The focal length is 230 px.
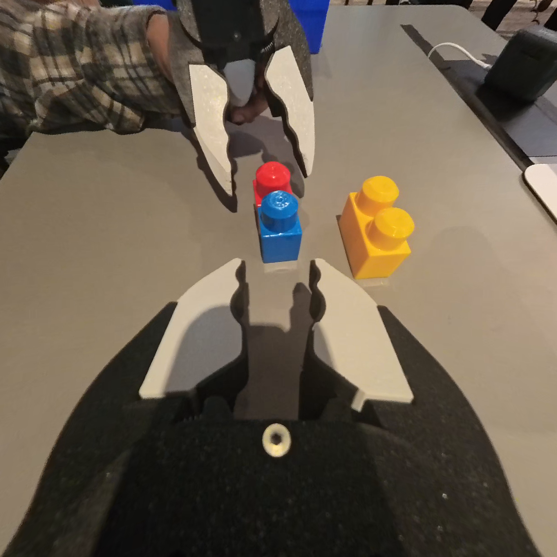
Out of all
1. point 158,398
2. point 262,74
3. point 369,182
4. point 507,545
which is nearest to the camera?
point 507,545

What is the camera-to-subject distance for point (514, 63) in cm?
32.3

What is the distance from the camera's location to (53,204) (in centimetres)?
23.5

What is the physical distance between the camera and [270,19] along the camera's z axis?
0.17 metres

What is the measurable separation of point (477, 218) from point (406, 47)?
0.41 meters

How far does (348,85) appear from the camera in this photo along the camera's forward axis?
355mm

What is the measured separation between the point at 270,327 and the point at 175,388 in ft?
0.39

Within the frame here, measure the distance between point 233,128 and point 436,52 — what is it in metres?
0.41

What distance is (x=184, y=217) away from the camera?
0.23m

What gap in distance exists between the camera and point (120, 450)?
0.05 metres

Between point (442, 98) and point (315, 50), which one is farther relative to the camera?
point (315, 50)

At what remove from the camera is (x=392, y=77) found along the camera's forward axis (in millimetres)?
368

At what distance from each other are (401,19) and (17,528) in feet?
2.82

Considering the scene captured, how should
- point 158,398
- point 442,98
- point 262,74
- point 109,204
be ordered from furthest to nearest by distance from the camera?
point 442,98 > point 109,204 > point 262,74 > point 158,398

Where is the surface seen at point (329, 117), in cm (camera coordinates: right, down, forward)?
(6.9, -21.6, 31.5)

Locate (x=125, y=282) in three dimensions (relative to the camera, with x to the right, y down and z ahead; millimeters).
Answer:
(-128, 4, 196)

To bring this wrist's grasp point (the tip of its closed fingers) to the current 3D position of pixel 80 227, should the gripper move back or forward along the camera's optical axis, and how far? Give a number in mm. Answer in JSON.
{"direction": "forward", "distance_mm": 79}

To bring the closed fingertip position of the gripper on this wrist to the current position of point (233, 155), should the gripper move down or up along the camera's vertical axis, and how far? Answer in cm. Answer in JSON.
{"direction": "up", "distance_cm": 13.5}

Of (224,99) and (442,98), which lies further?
(442,98)

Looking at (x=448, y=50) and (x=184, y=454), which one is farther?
(x=448, y=50)

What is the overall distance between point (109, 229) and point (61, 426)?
0.526 feet

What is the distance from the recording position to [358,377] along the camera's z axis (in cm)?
6.6

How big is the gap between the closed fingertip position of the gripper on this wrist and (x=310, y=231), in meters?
0.09

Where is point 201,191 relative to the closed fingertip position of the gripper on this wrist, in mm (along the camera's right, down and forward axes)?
(-81, -83, 104)

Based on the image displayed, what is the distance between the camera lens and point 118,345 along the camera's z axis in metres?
0.17

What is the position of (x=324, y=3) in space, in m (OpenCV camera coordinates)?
(0.067, -0.406, 0.345)

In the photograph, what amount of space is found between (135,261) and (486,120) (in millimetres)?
469
